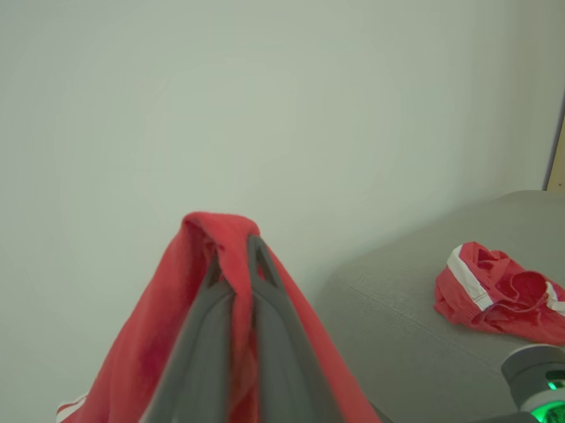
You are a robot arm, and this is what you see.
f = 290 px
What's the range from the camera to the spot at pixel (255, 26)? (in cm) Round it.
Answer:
Estimated at 51 cm.
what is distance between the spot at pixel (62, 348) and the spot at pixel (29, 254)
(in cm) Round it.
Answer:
Roughly 19 cm.
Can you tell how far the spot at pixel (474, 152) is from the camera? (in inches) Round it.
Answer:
43 in, roughly.
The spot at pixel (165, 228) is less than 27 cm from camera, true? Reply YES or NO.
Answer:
NO
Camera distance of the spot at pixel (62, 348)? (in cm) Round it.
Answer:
It's roughly 47 cm from the lens.
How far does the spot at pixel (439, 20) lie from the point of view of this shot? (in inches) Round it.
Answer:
Depth: 31 in.
